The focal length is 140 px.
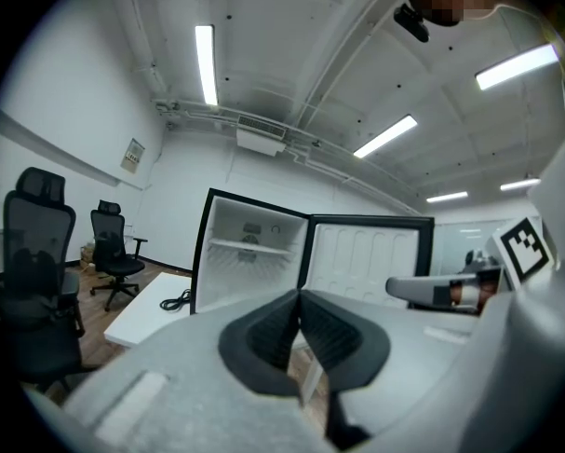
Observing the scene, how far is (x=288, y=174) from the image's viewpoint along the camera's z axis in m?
3.105

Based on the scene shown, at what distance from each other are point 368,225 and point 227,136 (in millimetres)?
3480

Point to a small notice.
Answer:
(133, 153)

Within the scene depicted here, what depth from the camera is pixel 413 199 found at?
372.7 cm

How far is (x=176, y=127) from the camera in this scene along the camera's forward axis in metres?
2.507

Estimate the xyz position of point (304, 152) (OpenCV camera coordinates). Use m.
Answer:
(0.455, -1.552, 2.696)

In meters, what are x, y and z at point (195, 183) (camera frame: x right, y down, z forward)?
(-1.867, -0.906, 2.668)

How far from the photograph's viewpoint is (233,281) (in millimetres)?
660

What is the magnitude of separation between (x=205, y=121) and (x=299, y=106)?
7.263 ft

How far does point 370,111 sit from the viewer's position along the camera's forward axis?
1800 millimetres

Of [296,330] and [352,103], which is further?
[352,103]

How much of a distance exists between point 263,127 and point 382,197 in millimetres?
3584

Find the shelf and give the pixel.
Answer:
(248, 248)

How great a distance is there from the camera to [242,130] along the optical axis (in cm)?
225.6

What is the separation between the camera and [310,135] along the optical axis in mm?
2212

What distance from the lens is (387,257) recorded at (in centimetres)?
33.1

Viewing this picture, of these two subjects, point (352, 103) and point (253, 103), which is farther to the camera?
point (253, 103)

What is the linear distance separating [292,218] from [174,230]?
10.024ft

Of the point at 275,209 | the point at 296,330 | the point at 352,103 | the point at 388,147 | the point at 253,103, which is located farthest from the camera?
the point at 388,147
